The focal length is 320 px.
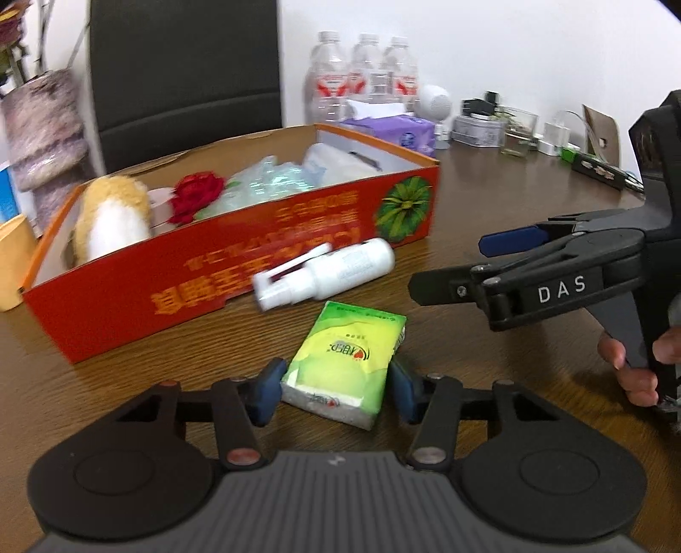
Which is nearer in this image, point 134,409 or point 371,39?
point 134,409

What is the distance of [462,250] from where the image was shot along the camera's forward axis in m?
0.269

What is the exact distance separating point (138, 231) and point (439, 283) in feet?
0.648

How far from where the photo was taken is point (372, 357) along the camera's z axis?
14.8 centimetres

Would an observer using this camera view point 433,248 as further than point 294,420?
Yes

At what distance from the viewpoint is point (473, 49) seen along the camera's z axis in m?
0.546

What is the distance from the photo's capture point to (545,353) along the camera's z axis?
0.568ft

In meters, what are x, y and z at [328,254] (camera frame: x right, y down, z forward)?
(-0.007, -0.022, 0.224)

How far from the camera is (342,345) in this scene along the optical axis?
0.153 m

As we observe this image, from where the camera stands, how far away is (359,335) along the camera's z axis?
0.158 m

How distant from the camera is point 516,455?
53 millimetres

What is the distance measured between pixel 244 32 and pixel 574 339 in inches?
18.47

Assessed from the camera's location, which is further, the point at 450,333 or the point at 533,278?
the point at 450,333

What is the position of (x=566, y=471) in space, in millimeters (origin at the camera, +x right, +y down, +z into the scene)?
(47, 38, 44)

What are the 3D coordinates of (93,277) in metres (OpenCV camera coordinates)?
(-0.142, -0.005, 0.145)

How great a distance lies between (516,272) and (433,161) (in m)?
0.171

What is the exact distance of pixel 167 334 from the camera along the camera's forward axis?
0.193 m

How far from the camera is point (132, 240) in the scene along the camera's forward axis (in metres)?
0.182

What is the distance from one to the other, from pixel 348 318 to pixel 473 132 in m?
0.639

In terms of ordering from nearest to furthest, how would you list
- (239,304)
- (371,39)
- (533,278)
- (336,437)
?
(533,278)
(336,437)
(239,304)
(371,39)

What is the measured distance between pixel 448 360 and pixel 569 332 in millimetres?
105

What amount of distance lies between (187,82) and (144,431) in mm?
397

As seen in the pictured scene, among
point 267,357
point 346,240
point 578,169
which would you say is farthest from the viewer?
point 578,169
